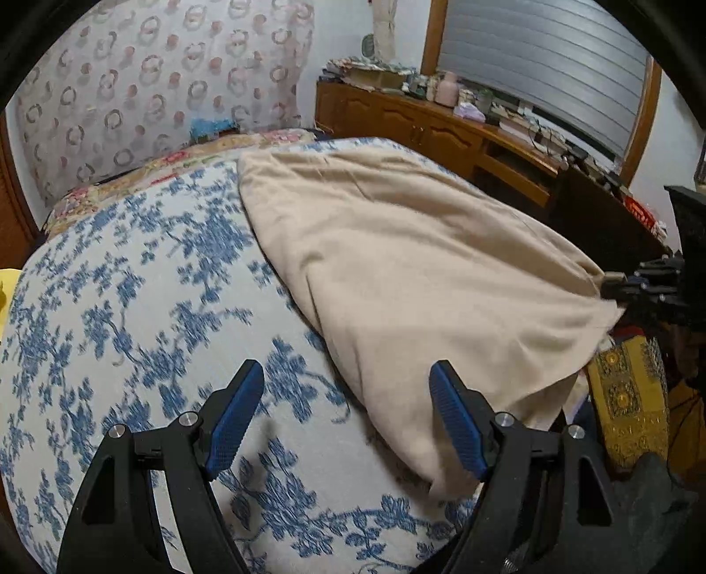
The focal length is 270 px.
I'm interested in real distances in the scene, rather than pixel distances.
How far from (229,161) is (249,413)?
36.2cm

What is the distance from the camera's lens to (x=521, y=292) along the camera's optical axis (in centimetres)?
18.9

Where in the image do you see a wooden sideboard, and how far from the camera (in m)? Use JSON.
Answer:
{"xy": [441, 133], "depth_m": 1.142}

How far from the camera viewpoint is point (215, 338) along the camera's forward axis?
15.9 centimetres

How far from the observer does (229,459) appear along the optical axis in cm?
6.9

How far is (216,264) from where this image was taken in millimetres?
201

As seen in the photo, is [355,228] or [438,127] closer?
[355,228]

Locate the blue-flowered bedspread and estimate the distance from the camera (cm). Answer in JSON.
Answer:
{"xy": [133, 318], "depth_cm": 15.7}

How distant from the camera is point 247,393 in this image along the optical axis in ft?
0.306

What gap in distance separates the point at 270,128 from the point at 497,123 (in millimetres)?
1577

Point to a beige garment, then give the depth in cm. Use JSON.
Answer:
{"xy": [415, 274], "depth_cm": 18.8}

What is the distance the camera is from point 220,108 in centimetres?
143.0

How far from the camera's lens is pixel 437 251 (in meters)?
0.211

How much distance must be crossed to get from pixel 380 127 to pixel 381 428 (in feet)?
5.691

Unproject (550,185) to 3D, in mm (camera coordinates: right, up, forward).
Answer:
(884, 481, 864)

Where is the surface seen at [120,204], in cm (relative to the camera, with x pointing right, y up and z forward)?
(-30.1, 12.3, 25.3)

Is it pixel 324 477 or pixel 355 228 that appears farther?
pixel 355 228

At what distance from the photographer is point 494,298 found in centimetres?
18.0

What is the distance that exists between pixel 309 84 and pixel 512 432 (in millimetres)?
2356

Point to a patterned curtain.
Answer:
(155, 88)
